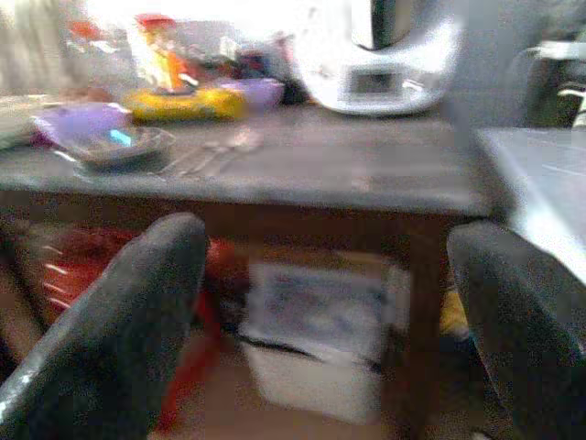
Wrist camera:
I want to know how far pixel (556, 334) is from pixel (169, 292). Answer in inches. 2.8 inches
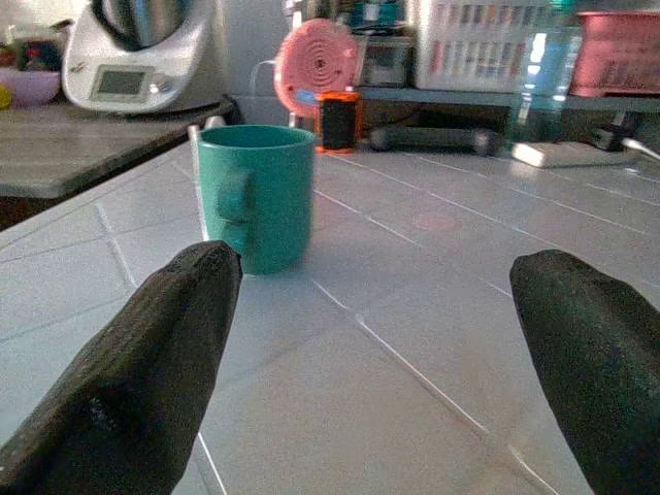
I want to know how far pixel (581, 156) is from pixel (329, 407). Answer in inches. 23.3 inches
